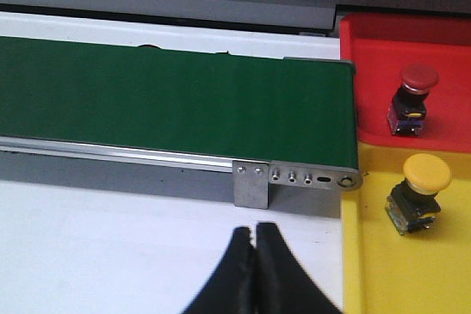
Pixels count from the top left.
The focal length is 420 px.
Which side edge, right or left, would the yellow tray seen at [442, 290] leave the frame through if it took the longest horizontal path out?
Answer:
left
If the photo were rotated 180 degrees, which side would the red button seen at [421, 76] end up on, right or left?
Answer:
left
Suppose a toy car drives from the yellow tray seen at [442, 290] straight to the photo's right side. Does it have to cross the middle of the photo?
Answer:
no
